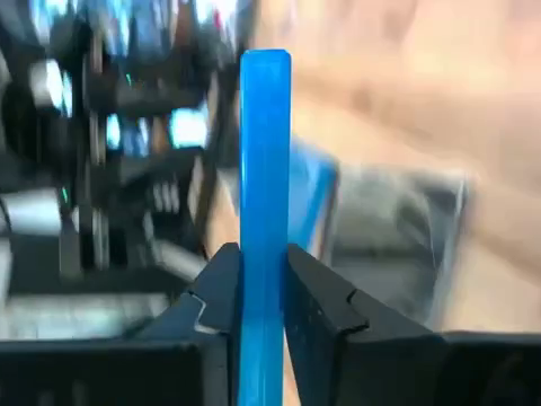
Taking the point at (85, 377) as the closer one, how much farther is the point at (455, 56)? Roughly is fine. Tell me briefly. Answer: About 23 centimetres further away.
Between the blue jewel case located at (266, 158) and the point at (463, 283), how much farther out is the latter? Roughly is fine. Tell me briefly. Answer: About 15 centimetres.
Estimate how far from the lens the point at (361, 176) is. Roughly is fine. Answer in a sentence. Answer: The camera is 35 centimetres from the point at (361, 176).
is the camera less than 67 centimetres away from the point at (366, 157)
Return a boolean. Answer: True
